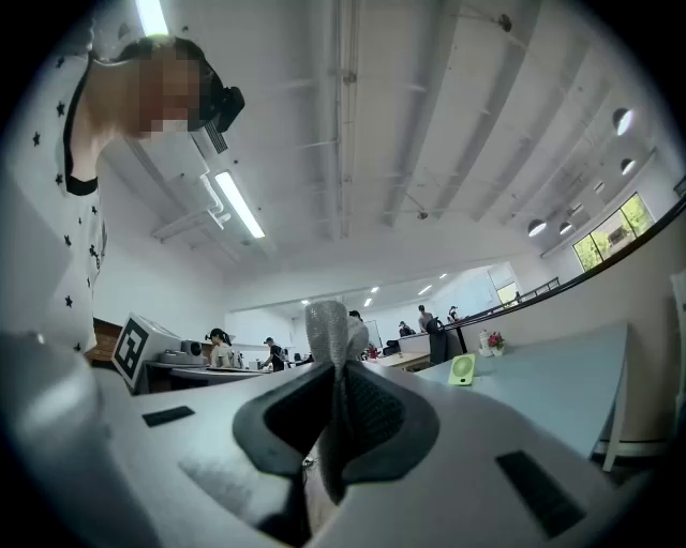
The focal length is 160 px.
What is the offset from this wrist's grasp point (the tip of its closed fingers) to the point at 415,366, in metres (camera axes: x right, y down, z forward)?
(0.847, 0.976, 1.552)

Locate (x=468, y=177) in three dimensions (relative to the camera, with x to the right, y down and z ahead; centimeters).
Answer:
(268.6, -219.2, 258.3)

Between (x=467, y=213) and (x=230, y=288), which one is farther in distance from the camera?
(x=467, y=213)

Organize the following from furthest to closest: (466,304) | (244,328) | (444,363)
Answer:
(466,304) > (244,328) > (444,363)

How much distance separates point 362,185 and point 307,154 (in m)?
1.123

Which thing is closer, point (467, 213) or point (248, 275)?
point (248, 275)

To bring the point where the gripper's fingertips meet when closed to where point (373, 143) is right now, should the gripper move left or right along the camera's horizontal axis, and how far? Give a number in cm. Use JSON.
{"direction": "right", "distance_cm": 44.8}

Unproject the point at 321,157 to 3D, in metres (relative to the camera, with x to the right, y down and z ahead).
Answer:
(-0.323, -1.731, 1.961)

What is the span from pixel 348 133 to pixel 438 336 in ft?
8.230

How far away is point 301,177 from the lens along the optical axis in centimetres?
216.9

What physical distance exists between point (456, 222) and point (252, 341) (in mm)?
6273

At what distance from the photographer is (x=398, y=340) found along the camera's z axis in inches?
113.56

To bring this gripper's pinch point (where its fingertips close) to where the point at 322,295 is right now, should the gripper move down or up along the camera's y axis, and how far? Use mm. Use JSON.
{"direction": "down", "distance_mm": 288}

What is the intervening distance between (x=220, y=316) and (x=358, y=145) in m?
3.975

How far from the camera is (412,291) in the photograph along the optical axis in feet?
17.040

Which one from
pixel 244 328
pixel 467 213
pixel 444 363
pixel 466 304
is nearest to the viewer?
pixel 444 363

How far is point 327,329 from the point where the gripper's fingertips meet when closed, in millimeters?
19

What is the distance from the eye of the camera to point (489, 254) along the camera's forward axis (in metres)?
3.444

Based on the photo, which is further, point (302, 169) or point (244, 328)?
point (244, 328)

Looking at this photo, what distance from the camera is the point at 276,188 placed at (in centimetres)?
221.2

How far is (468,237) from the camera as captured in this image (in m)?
3.623

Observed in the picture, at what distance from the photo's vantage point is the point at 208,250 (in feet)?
8.650

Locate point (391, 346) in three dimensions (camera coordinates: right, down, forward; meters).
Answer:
(0.934, 1.309, 2.921)

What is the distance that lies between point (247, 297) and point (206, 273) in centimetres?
97.5

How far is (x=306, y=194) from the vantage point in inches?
96.48

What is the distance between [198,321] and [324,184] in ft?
10.509

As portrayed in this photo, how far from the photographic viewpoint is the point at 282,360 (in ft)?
11.403
